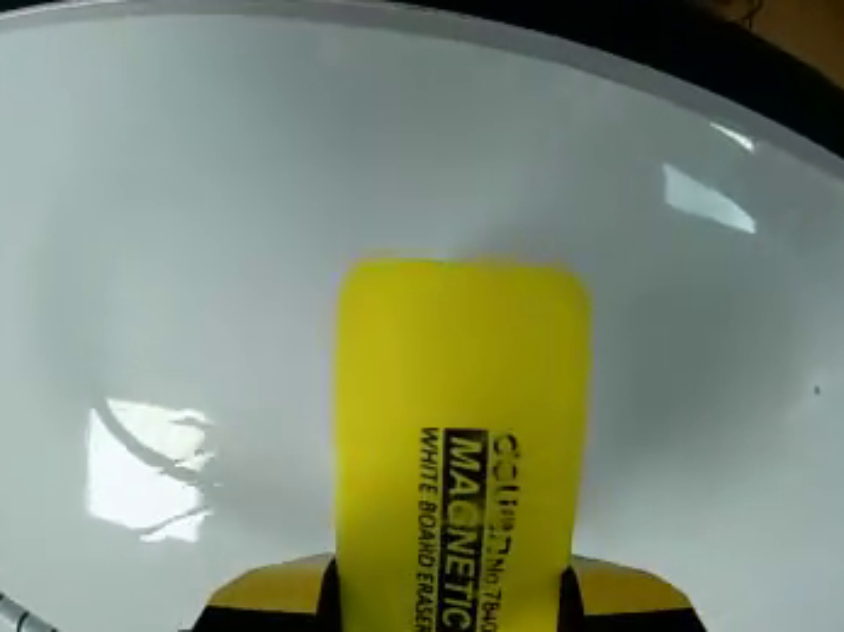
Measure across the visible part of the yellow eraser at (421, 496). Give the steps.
Physical size ≈ 4.6 cm
Edges: (337, 494), (575, 501)
Size in the image = √((575 − 337)² + (501 − 494)²) = 238 px
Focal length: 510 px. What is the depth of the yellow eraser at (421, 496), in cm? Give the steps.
Distance from the camera = focal length × physical size / size in the image = 510 × 4.6 / 238 = 9.9 cm
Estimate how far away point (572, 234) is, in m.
0.199
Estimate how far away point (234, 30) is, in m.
0.183
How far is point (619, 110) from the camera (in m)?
0.204
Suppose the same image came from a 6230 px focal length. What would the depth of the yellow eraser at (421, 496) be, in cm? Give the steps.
Distance from the camera = focal length × physical size / size in the image = 6230 × 4.6 / 238 = 120.4 cm
